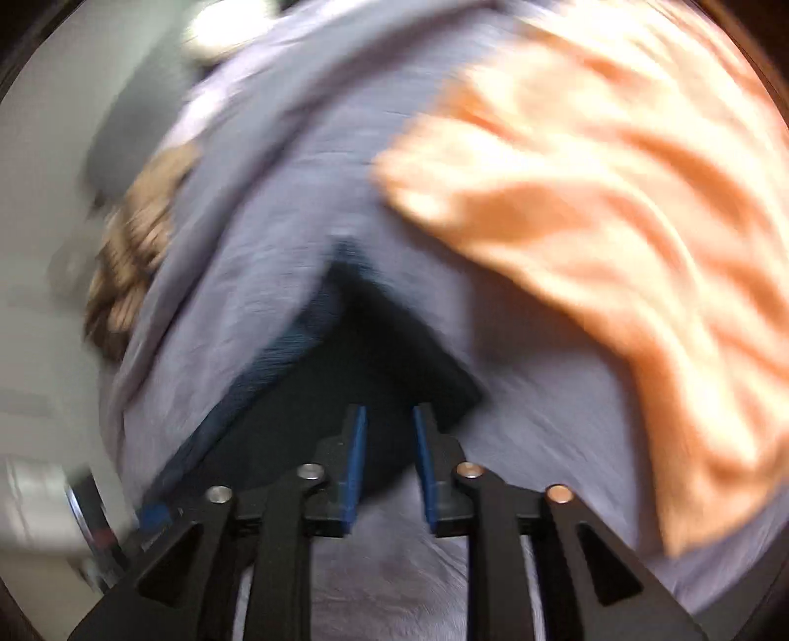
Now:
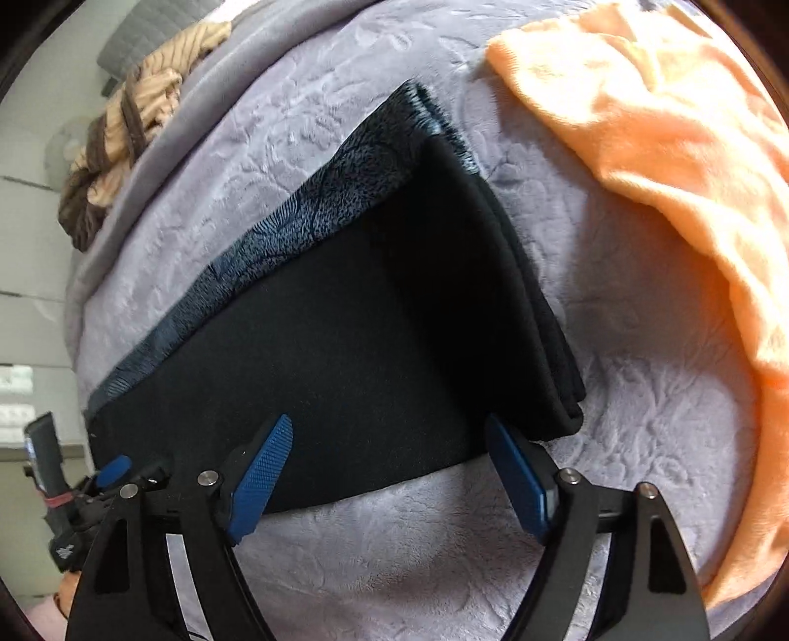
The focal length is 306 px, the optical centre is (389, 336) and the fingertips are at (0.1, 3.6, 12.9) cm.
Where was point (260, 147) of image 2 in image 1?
[253, 282]
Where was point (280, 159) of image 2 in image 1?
[269, 291]
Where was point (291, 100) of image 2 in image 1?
[264, 242]
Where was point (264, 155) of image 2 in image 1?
[258, 290]
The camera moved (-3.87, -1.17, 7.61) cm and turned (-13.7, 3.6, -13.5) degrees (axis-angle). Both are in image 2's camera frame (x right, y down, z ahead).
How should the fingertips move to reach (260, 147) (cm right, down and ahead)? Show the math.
Same point in image 1: (253, 282)
Lens distortion: too large to triangulate
Estimated depth ≈ 19.4 cm
Right of the camera ≈ -10.3 cm
Down from the camera ≈ -15.1 cm
From the fingertips = (right, down, depth) - fingertips = (-10.3, -15.1, 19.4) - (0.1, 3.6, 12.9) = (-10.4, -18.7, 6.5) cm
Would closing now pinch that exact spot? no
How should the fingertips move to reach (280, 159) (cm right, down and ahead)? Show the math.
Same point in image 1: (269, 291)
Lens distortion: too large to triangulate
Estimated depth ≈ 18.4 cm
Right of the camera ≈ -7.9 cm
Down from the camera ≈ -12.9 cm
From the fingertips = (right, down, depth) - fingertips = (-7.9, -12.9, 18.4) - (0.1, 3.6, 12.9) = (-8.0, -16.5, 5.5) cm
Would closing now pinch that exact spot? no
